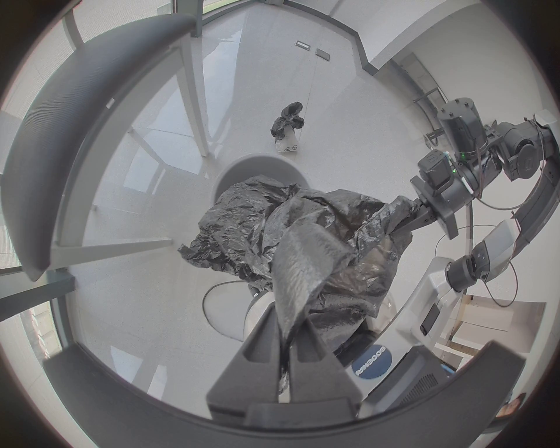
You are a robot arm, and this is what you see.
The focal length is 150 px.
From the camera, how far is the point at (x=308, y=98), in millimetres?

That's 636 mm.

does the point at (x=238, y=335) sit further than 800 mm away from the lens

no

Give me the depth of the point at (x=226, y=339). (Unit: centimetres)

Somewhere near 46.4 cm.

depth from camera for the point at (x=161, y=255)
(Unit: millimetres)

About 419 mm.

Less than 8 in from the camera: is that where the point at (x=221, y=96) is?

no

